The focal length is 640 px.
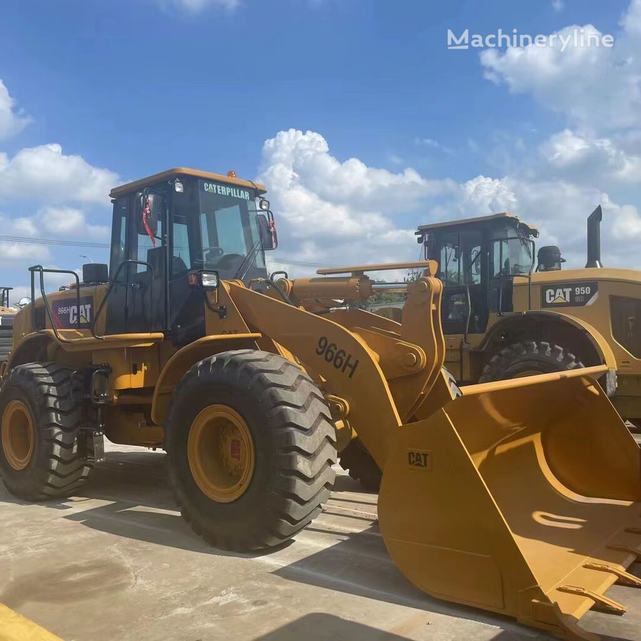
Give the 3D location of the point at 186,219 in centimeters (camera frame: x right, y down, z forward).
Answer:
(-128, -97, 609)

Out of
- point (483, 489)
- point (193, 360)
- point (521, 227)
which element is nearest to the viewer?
point (483, 489)

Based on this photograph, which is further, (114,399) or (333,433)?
(114,399)

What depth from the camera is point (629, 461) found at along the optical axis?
178 inches

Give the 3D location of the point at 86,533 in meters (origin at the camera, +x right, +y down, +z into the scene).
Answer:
(-1.86, 1.69, 5.03)

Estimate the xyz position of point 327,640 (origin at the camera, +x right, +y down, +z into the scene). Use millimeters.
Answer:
(32, 1576, 3133)

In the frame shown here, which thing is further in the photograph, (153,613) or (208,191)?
(208,191)

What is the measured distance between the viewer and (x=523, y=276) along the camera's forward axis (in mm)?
9023

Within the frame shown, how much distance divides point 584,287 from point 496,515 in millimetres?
6105

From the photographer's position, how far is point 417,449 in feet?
11.3

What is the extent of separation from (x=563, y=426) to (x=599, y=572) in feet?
5.24

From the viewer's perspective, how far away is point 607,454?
15.3ft

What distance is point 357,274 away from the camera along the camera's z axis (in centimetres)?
529

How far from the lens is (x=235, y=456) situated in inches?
185

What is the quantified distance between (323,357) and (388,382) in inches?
24.4

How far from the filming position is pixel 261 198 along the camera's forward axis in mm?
6812

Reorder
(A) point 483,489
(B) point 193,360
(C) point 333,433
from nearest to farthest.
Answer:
(A) point 483,489
(C) point 333,433
(B) point 193,360

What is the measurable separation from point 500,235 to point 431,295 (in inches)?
201

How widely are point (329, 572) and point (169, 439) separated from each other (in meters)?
1.66

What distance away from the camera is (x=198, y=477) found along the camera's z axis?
472 cm

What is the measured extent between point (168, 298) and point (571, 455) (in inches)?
148

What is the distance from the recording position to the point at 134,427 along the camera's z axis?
625 cm

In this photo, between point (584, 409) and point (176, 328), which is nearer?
point (584, 409)
